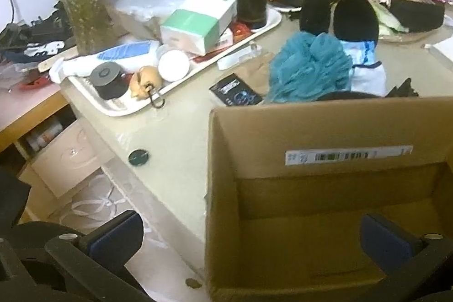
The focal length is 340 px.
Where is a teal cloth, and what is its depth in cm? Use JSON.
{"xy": [312, 66], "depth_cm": 46.5}
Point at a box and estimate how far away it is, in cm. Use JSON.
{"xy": [198, 24], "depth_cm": 56.5}
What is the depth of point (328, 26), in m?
0.645
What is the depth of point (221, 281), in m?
0.195
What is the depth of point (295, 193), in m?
0.355
